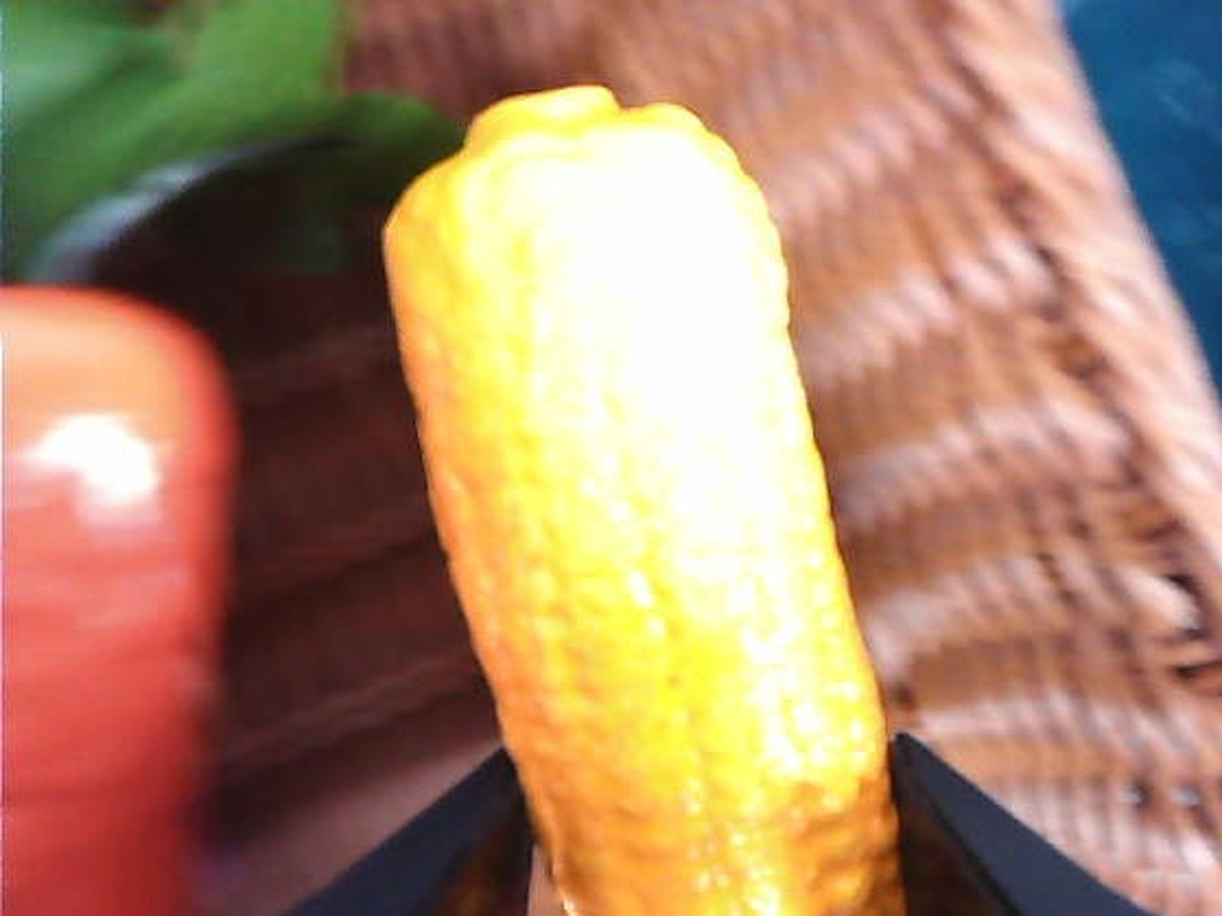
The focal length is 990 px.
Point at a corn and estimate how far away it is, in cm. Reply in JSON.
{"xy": [645, 591], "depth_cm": 9.4}
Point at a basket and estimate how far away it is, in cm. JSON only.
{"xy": [1028, 503], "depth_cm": 13.1}
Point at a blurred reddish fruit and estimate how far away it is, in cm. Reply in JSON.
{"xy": [99, 656], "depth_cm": 9.8}
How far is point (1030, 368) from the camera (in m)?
0.125
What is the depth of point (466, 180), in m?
0.090
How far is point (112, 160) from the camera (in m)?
0.104
